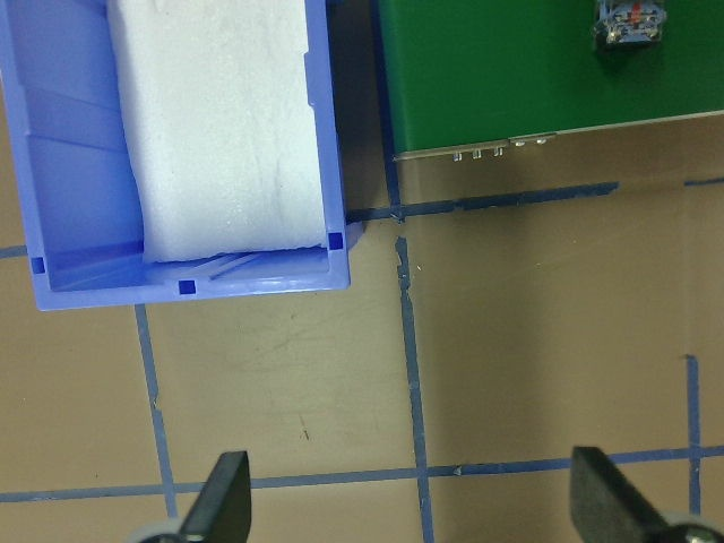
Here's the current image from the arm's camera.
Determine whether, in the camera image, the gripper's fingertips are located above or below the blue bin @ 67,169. Below
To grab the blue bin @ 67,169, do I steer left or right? Left
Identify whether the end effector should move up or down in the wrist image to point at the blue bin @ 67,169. Up
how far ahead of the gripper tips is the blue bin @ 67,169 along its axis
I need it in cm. 20.6 centimetres
